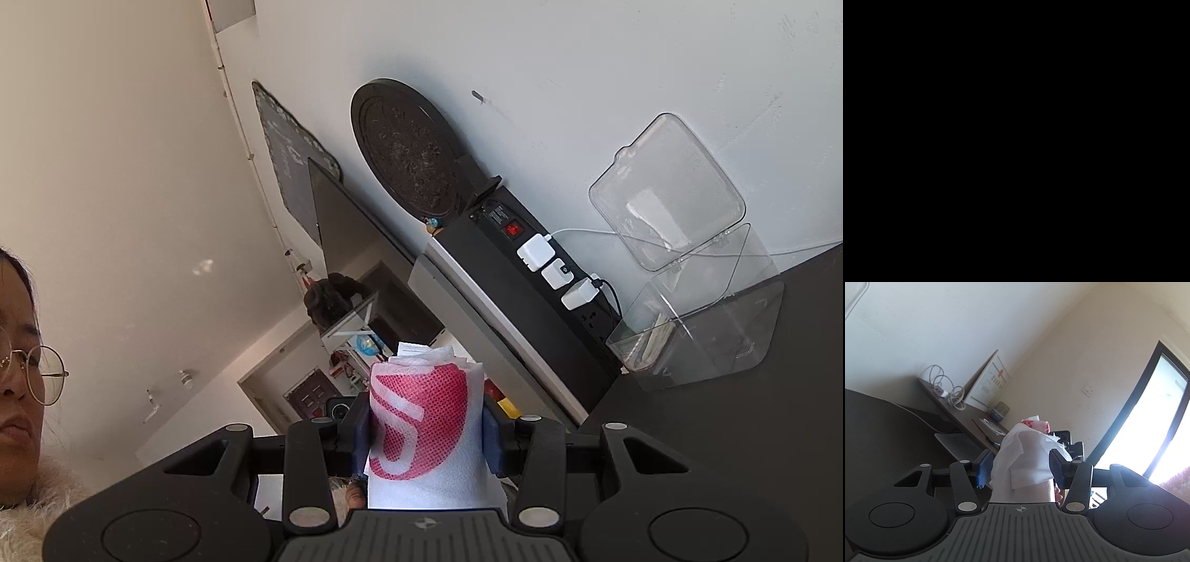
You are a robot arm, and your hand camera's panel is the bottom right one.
depth order pixel 1138,385 vs pixel 874,465 - farther = pixel 1138,385
distance camera to pixel 910,455 = 452 millimeters
3D dist pixel 994,341 to pixel 874,465 = 809 millimeters
straight-line distance pixel 1138,385 to pixel 1009,406 = 1126 millimeters
